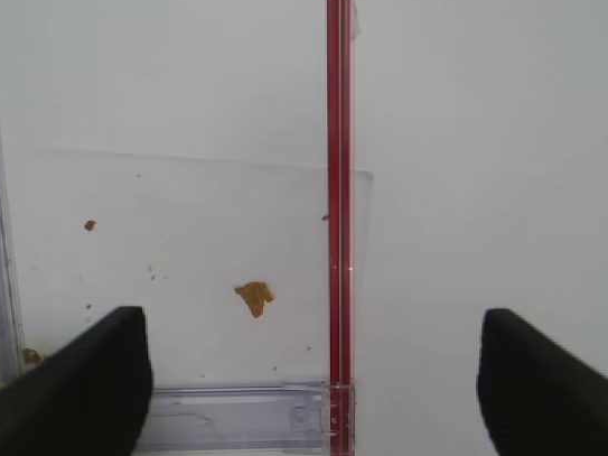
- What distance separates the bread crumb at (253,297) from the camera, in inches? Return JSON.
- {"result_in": 10.7}
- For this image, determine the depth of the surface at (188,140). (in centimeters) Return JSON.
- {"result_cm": 25.2}
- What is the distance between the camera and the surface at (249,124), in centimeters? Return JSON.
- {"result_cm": 25.1}
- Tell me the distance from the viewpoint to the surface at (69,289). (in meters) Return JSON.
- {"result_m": 0.270}
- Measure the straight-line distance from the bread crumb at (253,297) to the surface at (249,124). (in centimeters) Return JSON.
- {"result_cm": 8.4}
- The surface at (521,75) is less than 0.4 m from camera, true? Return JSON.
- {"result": true}
